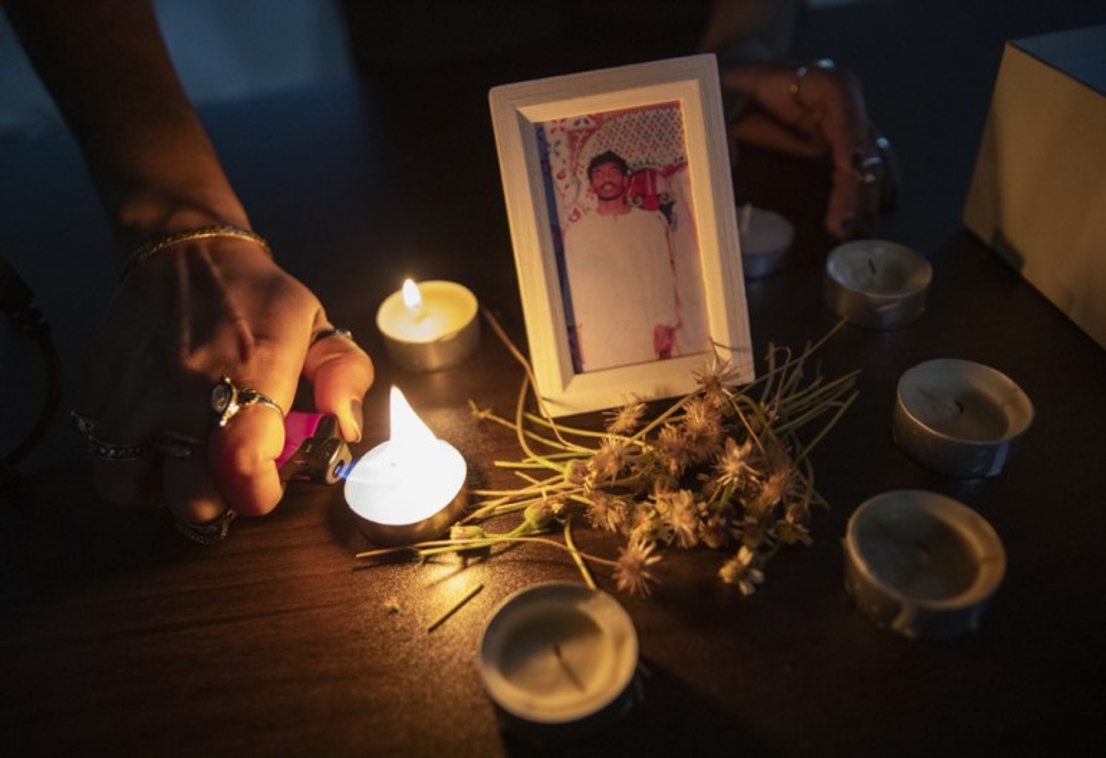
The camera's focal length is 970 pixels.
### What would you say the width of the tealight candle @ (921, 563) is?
0.041 metres

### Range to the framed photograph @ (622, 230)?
0.298 metres

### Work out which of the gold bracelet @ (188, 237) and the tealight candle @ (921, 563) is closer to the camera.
the tealight candle

